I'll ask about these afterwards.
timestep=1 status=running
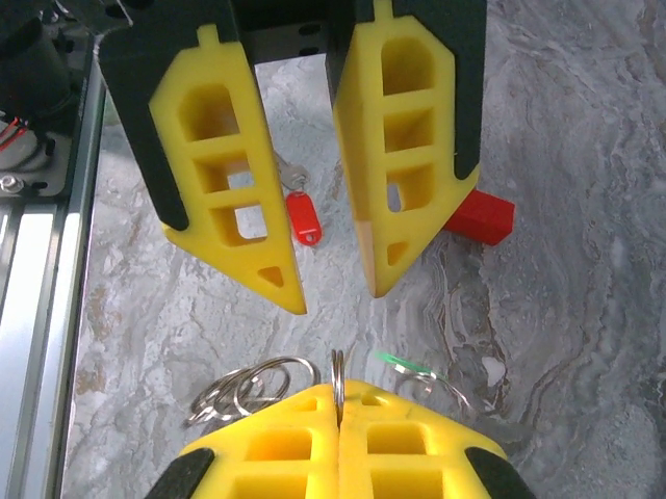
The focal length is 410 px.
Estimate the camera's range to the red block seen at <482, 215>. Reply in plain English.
The red block seen at <482, 215> is at a depth of 32.8 centimeters.
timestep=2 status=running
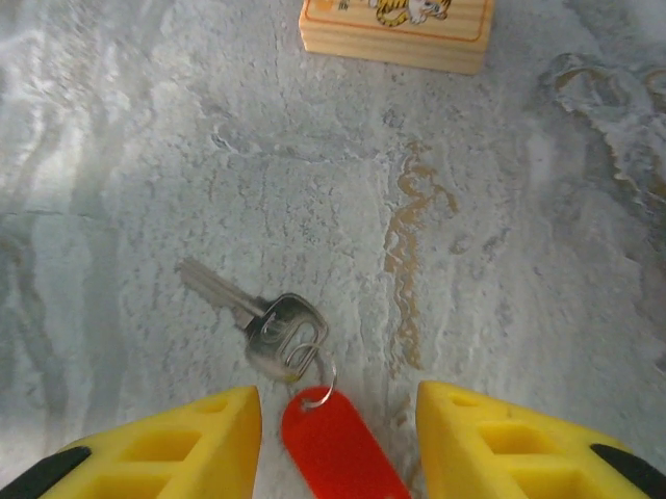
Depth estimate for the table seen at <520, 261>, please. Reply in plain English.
The depth of the table seen at <520, 261> is 12.1 centimeters.
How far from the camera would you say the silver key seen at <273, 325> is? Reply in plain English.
Along the camera's viewing axis, the silver key seen at <273, 325> is 12.5 centimeters out.
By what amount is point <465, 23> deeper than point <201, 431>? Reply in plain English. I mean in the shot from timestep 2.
Seen from the camera, point <465, 23> lies further off than point <201, 431> by about 5.6 centimeters.
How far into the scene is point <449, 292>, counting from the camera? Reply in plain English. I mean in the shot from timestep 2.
Point <449, 292> is at a depth of 12.2 centimeters.
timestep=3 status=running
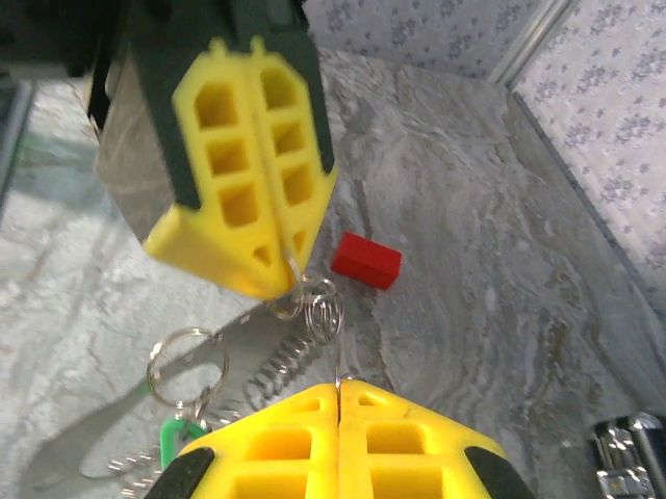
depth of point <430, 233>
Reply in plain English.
Point <430, 233> has a depth from the camera of 46.6 centimeters.
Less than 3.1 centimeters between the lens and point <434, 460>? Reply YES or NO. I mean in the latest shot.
NO
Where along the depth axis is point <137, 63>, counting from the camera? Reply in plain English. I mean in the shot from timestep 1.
From where the picture was taken, point <137, 63> is about 7.5 centimeters away.
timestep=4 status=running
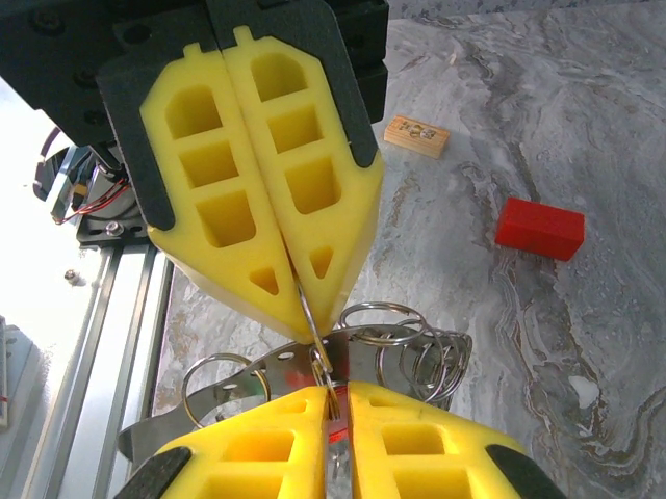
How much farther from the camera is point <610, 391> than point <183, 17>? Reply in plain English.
Point <610, 391> sits deeper in the scene than point <183, 17>, by 18.2 centimeters.
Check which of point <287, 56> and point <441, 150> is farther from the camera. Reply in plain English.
Out of point <287, 56> and point <441, 150>, the one further from the camera is point <441, 150>.
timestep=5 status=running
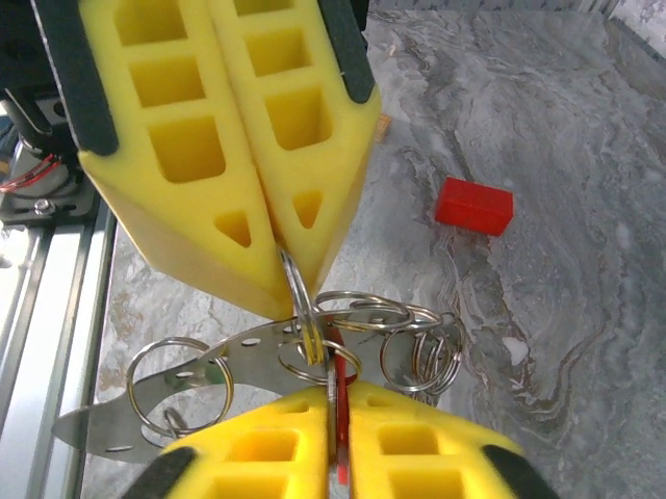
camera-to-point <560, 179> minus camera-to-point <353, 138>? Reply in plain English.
The camera's distance to point <560, 179> is greater than its distance to point <353, 138> by 34.4 centimeters.
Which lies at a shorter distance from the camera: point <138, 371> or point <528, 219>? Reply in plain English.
In this photo, of point <138, 371> and point <528, 219>, the one closer to the camera is point <138, 371>.
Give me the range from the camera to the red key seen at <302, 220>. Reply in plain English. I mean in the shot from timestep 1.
Relative to the camera, the red key seen at <302, 220> sits at a depth of 32.7 centimeters.
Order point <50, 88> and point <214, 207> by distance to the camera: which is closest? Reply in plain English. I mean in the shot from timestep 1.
Checking point <50, 88> against point <214, 207>, the one with less depth is point <214, 207>.
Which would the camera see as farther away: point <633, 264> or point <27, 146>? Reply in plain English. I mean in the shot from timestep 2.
Of point <633, 264> and point <27, 146>, the more remote from the camera is point <27, 146>.
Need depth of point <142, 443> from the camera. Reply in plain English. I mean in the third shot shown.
The depth of point <142, 443> is 26.6 centimeters.
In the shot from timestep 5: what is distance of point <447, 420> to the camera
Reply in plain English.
Point <447, 420> is at a depth of 7.2 centimeters.
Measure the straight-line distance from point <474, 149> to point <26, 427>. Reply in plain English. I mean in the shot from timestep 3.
distance from point <474, 149> to point <26, 427> is roughly 58.7 centimeters
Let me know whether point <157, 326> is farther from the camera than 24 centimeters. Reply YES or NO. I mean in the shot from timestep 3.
YES
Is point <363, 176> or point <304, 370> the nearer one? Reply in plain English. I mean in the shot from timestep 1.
From the camera's viewpoint, the closer of point <363, 176> and point <304, 370> is point <363, 176>.
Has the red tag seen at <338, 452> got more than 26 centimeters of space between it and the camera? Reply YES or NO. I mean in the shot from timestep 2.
NO
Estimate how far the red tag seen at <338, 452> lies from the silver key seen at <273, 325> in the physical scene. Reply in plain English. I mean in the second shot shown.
The distance separating the silver key seen at <273, 325> and the red tag seen at <338, 452> is roughly 4.1 centimeters.
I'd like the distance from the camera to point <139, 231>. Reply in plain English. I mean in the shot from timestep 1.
Seen from the camera, point <139, 231> lies at a depth of 30.7 centimeters.
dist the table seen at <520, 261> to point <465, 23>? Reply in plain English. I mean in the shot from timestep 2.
The actual distance between the table seen at <520, 261> and point <465, 23> is close to 7.6 centimeters.
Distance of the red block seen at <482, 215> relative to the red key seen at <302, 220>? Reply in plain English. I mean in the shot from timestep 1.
The real-world distance between the red key seen at <302, 220> and the red block seen at <482, 215> is approximately 14.5 centimeters.
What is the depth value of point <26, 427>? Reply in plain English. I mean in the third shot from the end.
From the lens, point <26, 427> is about 25.1 centimeters away.
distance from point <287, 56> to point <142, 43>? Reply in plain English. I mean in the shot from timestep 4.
The straight-line distance between point <287, 56> and point <142, 43> is 3.3 centimeters.
